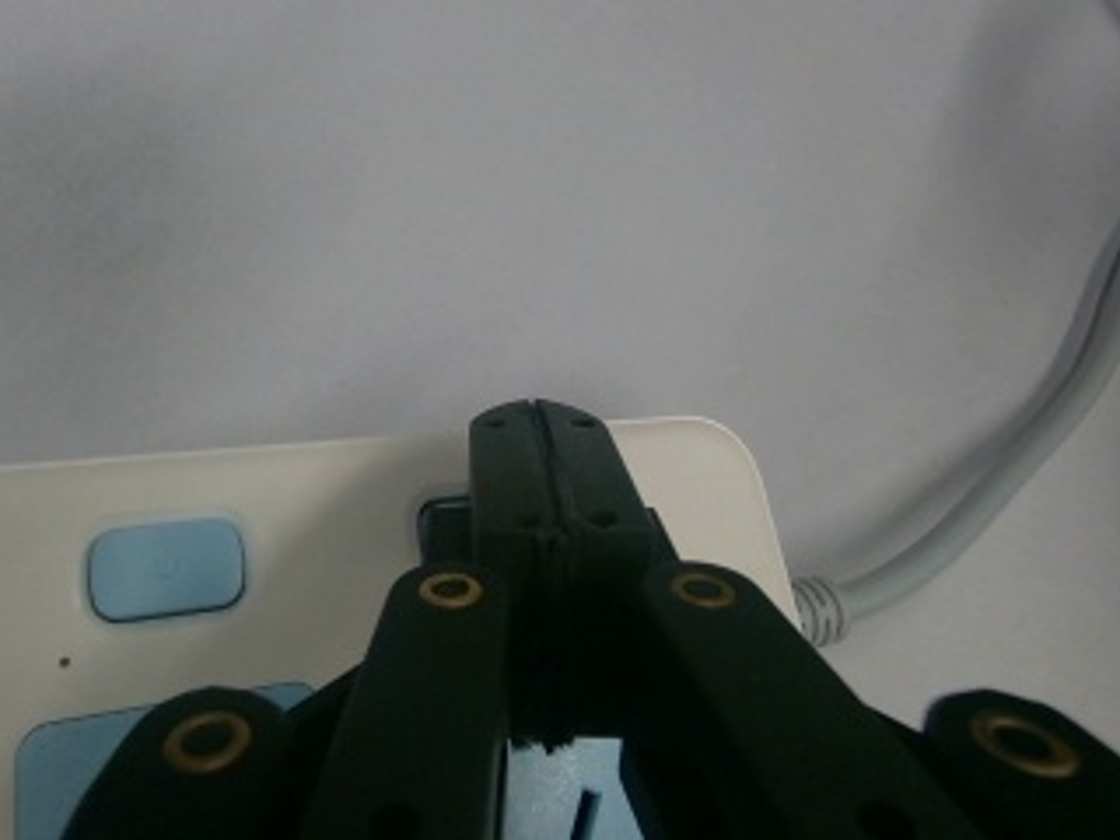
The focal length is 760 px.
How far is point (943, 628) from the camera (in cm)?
16.2
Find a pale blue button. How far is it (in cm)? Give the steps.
Pixel: (166, 565)
Edges: (90, 578), (242, 559)
Size in pixels = sqrt((242 - 90)^2 + (578 - 559)^2) = 153 px
Physical size ≈ 1.9 cm
Distance from the camera = focal length * physical size / size in pixels = 760 * 1.9 / 153 = 9.4 cm
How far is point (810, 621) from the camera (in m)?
0.13
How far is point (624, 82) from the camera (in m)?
0.19
